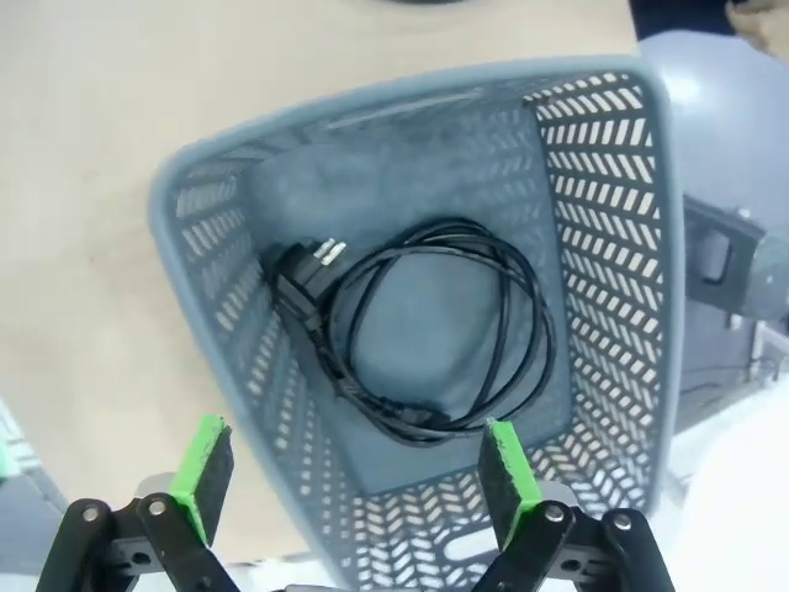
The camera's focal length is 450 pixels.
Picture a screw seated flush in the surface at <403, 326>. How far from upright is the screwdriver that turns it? Approximately 0°
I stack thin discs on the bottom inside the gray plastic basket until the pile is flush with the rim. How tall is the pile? Approximately 0.122 m
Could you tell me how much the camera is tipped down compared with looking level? Approximately 69°
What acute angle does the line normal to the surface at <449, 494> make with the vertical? Approximately 87°
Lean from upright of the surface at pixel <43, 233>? Approximately 90°
